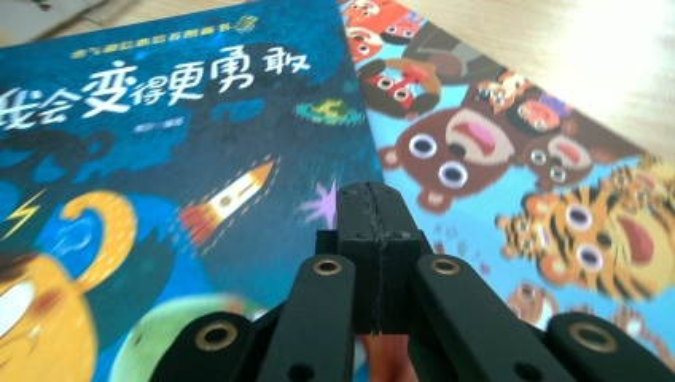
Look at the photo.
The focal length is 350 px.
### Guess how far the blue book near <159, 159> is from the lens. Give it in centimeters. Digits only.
14.8

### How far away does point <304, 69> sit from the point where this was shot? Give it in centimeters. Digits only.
17.4

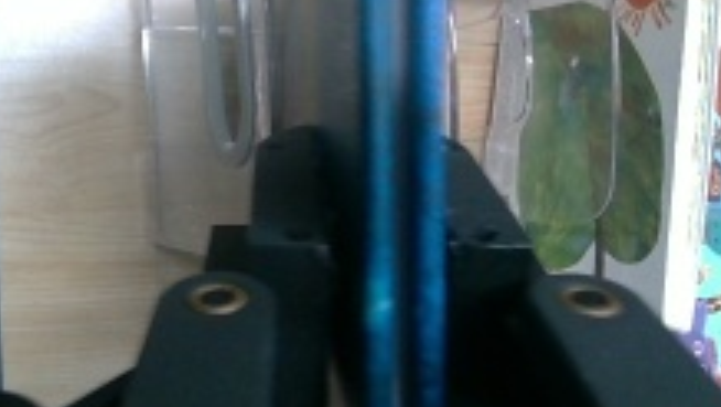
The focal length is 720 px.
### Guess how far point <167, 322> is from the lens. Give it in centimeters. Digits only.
7.1

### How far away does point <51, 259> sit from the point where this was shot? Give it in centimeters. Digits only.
30.7

